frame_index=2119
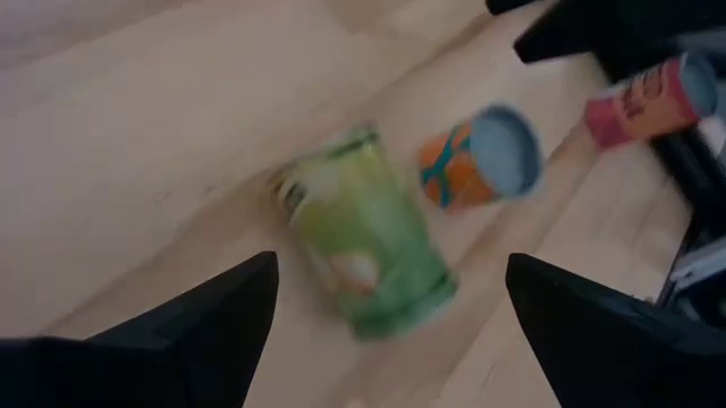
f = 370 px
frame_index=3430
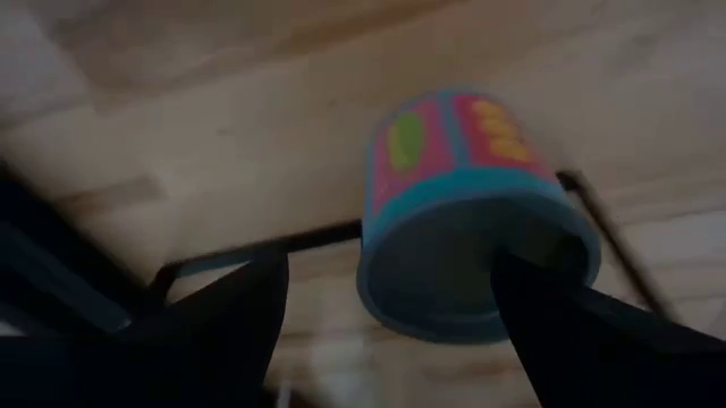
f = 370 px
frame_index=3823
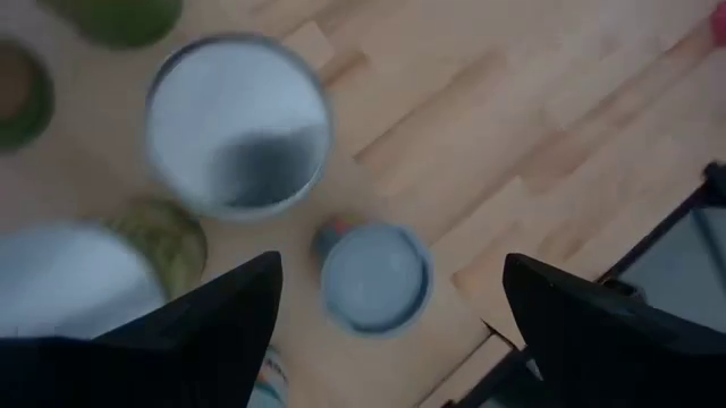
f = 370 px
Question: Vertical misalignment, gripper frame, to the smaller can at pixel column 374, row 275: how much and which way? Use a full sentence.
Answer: In the end effector frame, the vertical misalignment between the approach axis and the smaller can at pixel column 374, row 275 is 0.049 m down.

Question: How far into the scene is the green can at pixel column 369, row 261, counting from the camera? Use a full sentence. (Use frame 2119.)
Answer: The green can at pixel column 369, row 261 appears at a camera distance of 0.178 m.

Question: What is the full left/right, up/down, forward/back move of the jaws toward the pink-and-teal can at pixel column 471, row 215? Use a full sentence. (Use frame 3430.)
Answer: My fingers reach the pink-and-teal can at pixel column 471, row 215 once I move 0.017 m right, 0.021 m up and 0.008 m back.

